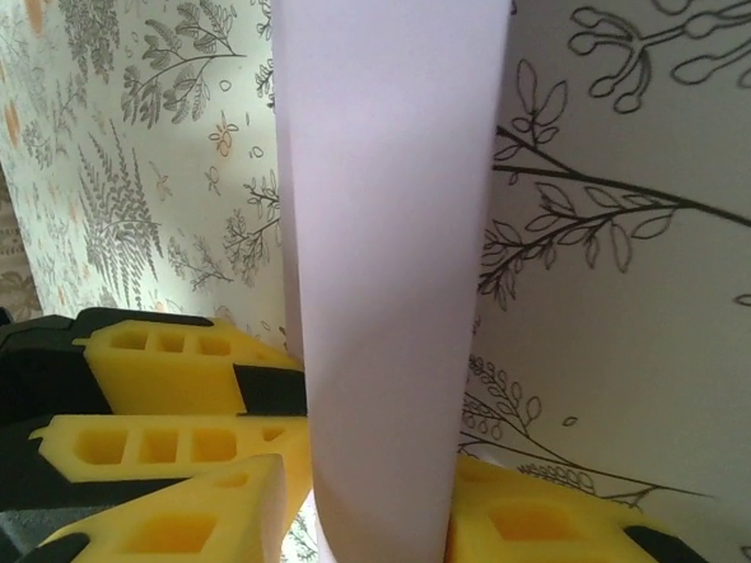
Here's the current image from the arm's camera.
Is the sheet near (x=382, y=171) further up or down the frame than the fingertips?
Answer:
up
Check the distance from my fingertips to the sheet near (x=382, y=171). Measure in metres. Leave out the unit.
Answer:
0.063
